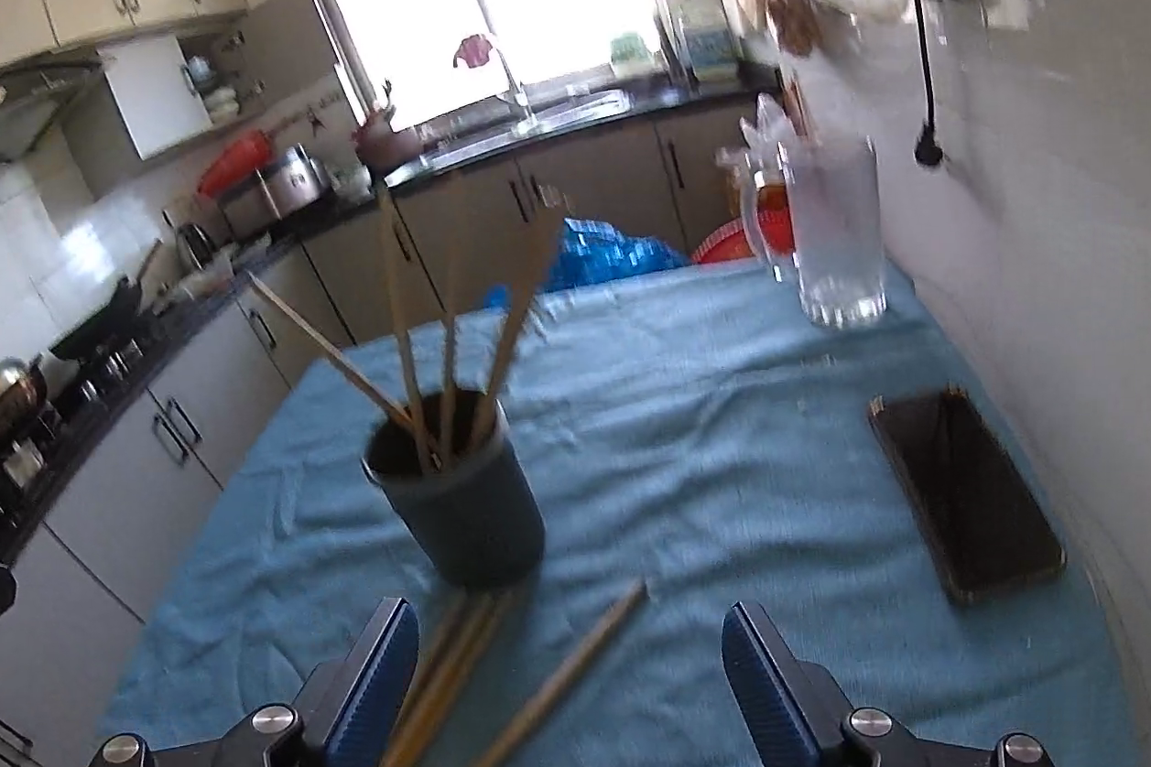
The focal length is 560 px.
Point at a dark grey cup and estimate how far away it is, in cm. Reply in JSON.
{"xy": [474, 520], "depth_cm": 30.0}
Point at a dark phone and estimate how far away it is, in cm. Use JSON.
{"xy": [988, 532], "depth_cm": 24.5}
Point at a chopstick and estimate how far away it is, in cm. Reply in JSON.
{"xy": [580, 656], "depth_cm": 28.2}
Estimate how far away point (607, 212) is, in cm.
138.9
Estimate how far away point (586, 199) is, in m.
1.370
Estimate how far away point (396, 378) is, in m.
0.589
